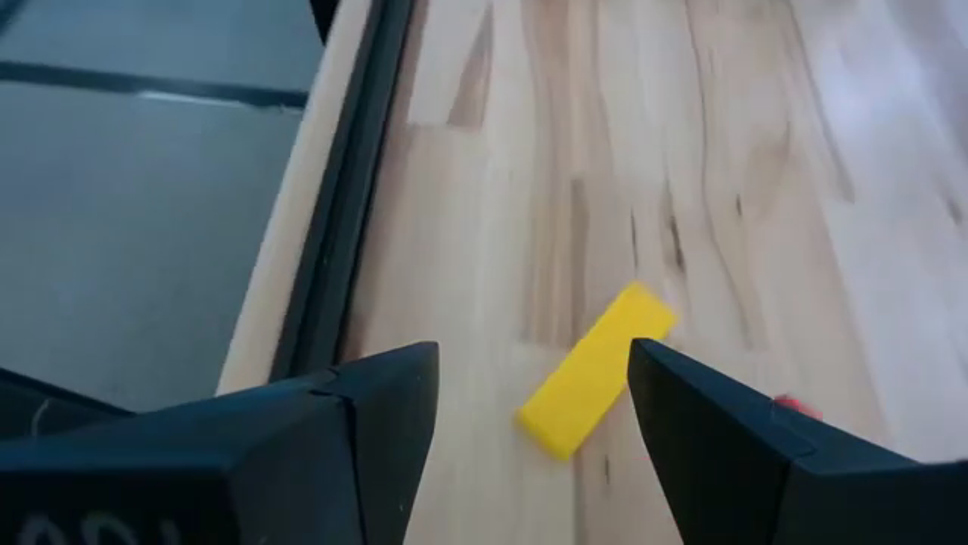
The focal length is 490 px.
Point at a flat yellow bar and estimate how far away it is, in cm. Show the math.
Pixel: (596, 371)
Edge pixels: (537, 442), (659, 300)
Size in the image = sqrt((659 - 537)**2 + (442 - 300)**2) = 187 px
Actual size ~ 7.6 cm
Distance from the camera = focal length * actual size / size in the image = 490 * 7.6 / 187 = 19.9 cm
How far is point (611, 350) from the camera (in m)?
0.190
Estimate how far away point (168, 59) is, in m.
1.426
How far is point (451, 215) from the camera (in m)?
0.234
